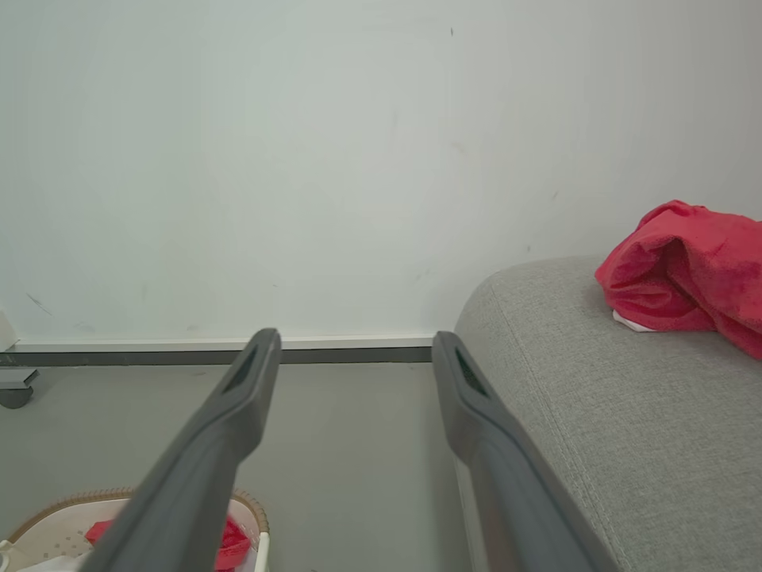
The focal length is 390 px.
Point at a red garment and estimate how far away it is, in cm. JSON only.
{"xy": [733, 275], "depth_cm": 23.9}
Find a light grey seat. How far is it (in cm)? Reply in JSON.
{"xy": [702, 442], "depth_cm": 22.4}
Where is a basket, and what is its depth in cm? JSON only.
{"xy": [46, 539], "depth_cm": 43.5}
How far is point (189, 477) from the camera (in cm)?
6.7
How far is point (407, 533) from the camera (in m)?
0.545
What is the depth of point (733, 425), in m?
0.225
